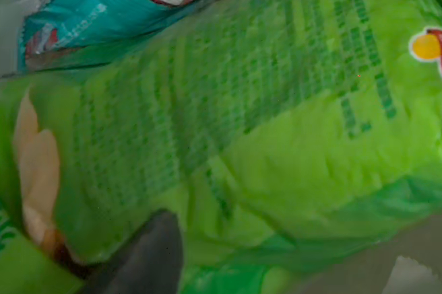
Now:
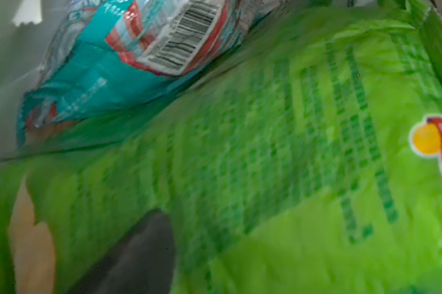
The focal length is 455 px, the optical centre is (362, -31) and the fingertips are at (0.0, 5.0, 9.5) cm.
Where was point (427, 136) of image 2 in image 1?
[427, 44]
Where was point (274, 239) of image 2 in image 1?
[274, 137]
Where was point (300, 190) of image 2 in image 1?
[300, 93]
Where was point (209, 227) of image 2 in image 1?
[211, 128]
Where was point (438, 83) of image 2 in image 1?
[437, 4]
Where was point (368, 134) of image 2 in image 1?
[368, 43]
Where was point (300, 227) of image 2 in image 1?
[300, 126]
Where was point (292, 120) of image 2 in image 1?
[293, 33]
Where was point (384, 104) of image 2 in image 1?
[385, 17]
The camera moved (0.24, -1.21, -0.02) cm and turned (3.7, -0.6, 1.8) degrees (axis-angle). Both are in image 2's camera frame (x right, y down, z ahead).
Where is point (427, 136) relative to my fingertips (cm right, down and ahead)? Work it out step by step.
Same point in image 1: (427, 44)
Lens distortion: small, but non-square pixels can throw off triangulation
Depth ≈ 9.7 cm
Right of the camera ≈ 1.4 cm
Down from the camera ≈ 3.3 cm
From the fingertips = (right, down, depth) - fingertips = (1.4, 3.3, 9.7) - (0.0, 5.0, 9.5) = (1.4, -1.7, 0.2) cm
Between the fingers? maybe
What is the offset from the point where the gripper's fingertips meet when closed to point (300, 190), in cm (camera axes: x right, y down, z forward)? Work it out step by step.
Same point in image 1: (300, 93)
Lens distortion: small, but non-square pixels can throw off triangulation
Depth ≈ 9.9 cm
Right of the camera ≈ -1.3 cm
Down from the camera ≈ 4.5 cm
From the fingertips = (right, down, depth) - fingertips = (-1.3, 4.5, 9.9) - (0.0, 5.0, 9.5) = (-1.3, -0.5, 0.4) cm
Between the fingers? maybe
